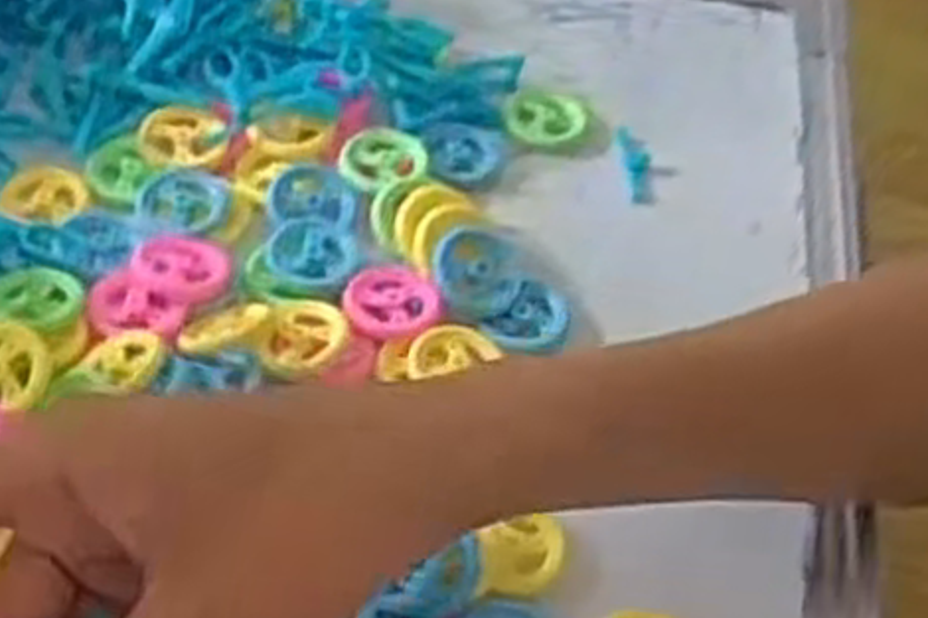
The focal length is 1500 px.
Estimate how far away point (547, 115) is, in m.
0.525
